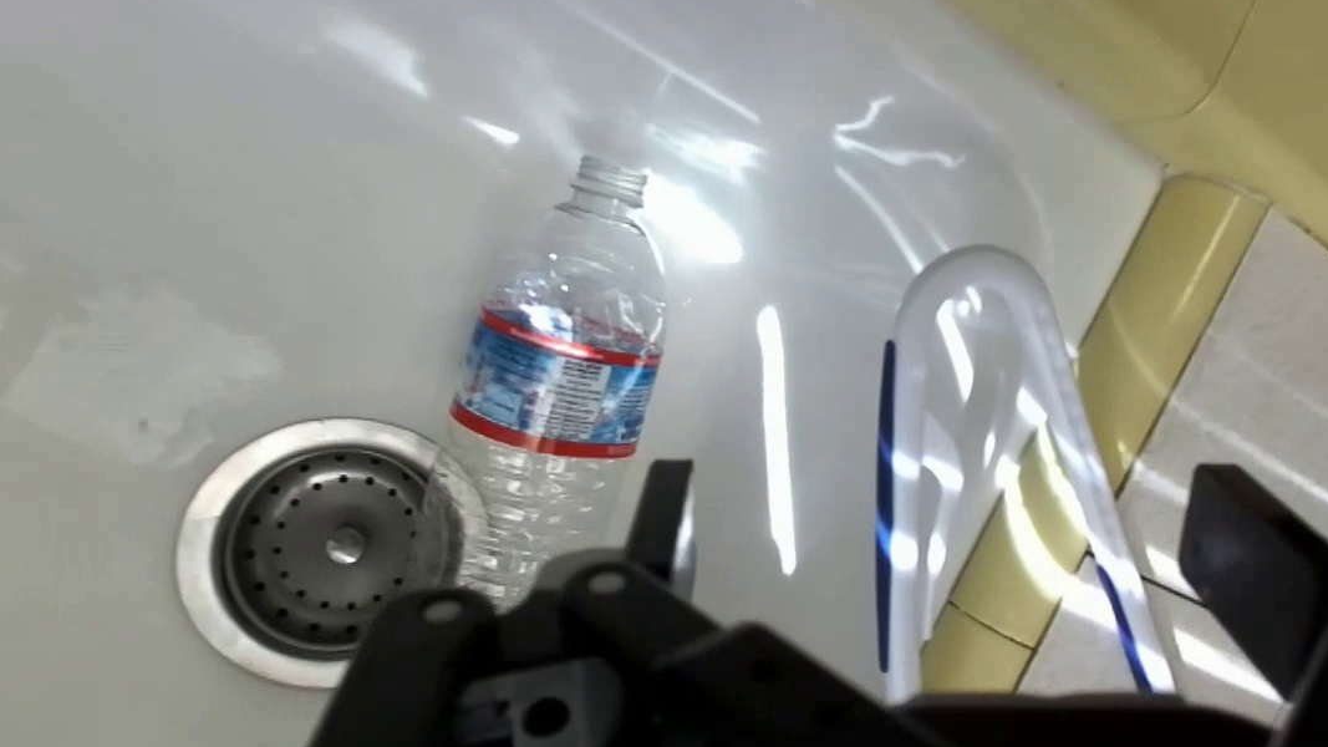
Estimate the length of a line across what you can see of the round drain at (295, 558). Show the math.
Actual span ~ 11.0 cm
Edge pixels: (205, 637), (429, 443)
Span in the image = sqrt((429 - 205)**2 + (637 - 443)**2) = 296 px
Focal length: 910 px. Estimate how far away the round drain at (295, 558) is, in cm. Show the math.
Depth = focal length * actual span / span in the image = 910 * 11.0 / 296 = 33.8 cm
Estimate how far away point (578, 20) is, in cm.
32.5
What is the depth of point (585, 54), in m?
0.330
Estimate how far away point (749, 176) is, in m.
0.351
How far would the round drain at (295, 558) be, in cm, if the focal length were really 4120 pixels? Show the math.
Depth = focal length * actual span / span in the image = 4120 * 11.0 / 296 = 153.1 cm
